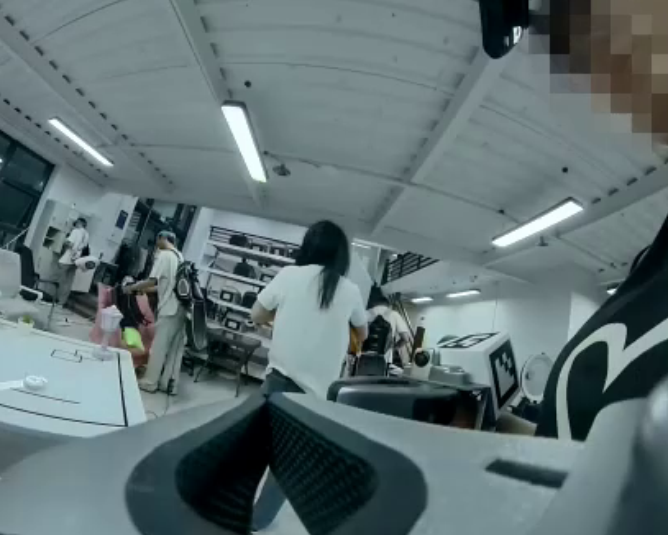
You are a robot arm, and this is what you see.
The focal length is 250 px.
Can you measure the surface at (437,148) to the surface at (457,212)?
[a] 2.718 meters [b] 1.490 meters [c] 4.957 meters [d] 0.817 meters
b
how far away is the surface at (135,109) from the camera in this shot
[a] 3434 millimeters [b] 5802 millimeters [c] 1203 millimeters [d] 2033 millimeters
d
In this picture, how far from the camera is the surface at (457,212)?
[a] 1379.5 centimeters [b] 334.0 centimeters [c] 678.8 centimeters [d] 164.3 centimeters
b
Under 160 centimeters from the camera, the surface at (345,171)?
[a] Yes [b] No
b
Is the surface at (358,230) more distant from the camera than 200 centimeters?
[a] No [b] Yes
b
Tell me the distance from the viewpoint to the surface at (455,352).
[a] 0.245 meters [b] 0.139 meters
a
